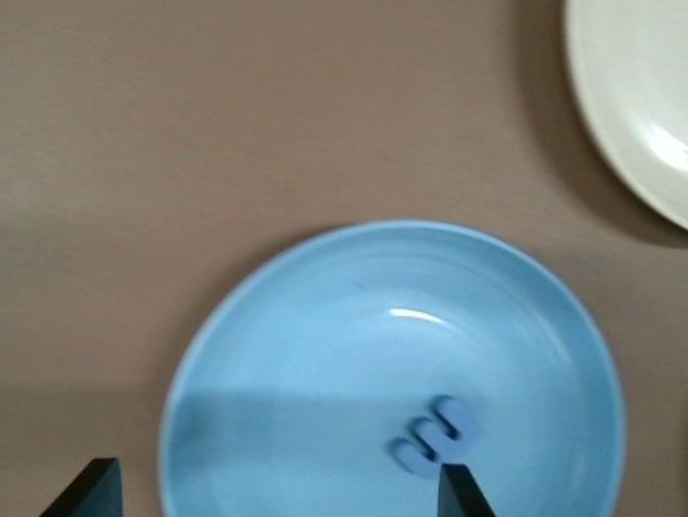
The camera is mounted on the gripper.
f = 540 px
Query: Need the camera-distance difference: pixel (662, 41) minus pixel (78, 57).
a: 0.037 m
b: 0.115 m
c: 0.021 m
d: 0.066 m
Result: a
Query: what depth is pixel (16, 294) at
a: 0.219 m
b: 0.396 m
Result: a
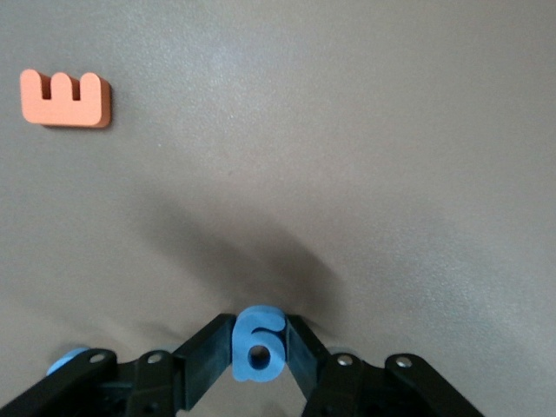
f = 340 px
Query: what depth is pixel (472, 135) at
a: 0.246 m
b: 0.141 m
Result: b
